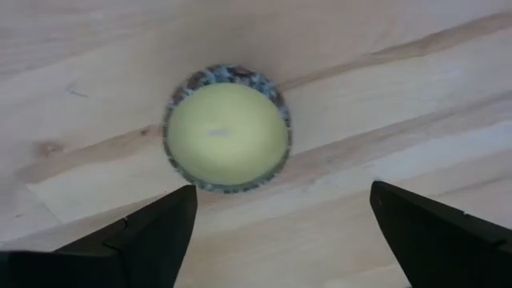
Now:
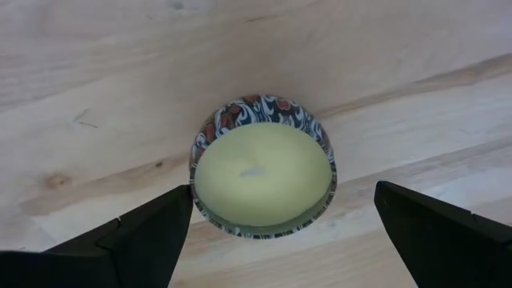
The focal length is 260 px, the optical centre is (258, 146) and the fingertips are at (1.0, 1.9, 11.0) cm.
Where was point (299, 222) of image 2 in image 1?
[263, 178]
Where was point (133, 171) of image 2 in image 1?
[120, 138]
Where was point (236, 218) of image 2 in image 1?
[208, 176]
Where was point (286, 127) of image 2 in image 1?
[242, 87]
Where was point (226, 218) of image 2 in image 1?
[200, 177]
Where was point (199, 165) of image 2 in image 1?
[170, 124]
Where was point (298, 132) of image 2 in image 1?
[253, 91]
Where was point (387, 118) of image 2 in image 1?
[347, 87]
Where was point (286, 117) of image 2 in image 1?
[242, 79]
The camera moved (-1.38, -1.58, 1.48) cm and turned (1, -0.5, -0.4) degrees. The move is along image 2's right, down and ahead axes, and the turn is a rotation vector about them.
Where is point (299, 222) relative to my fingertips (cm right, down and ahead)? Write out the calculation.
Match in image 1: (263, 178)
Lens distortion: small
With the camera's turn undone = (263, 178) rotated by (-1, 0.5, 0.4) degrees = (265, 183)
Disparity in y = 183 - 222 = -39 px
Pixels from centre = 183 - 146 = 37 px
Depth = (focal length * move down - pixels from centre * move ahead) / disparity = (260 * (-1.58) - 37 * 1.48) / (-39) = (-410.8 - 54.76) / (-39) = -465.56 / (-39) = 11.9 cm
Right of the camera = (x - centre x) * depth / focal length = (299 - 258) * 11.9 / 260 = 1.9 cm
Down from the camera = (y - centre y) * depth / focal length = (222 - 146) * 11.9 / 260 = 3.5 cm
Offset = (right, down, depth) - fingertips = (1.9, 3.5, 11.9) - (1.0, 1.9, 11.0) = (0.9, 1.6, 0.9) cm
If I closed now, would that point be between the fingertips? maybe
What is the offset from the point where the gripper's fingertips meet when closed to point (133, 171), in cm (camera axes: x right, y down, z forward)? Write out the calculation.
Match in image 1: (120, 138)
Lens distortion: small
With the camera's turn undone = (120, 138) rotated by (-1, 0.5, 0.4) degrees = (123, 142)
Disparity in y = 142 - 171 = -29 px
Pixels from centre = 142 - 146 = -4 px
Depth = (focal length * move down - pixels from centre * move ahead) / disparity = (260 * (-1.58) - (-4) * 1.48) / (-29) = (-410.8 - (-5.92)) / (-29) = -404.88 / (-29) = 14.0 cm
Right of the camera = (x - centre x) * depth / focal length = (133 - 258) * 14.0 / 260 = -6.7 cm
Down from the camera = (y - centre y) * depth / focal length = (171 - 146) * 14.0 / 260 = 1.3 cm
Offset = (right, down, depth) - fingertips = (-6.7, 1.3, 14.0) - (1.0, 1.9, 11.0) = (-7.7, -0.6, 3.0) cm
If I closed now, would that point be between the fingertips? no
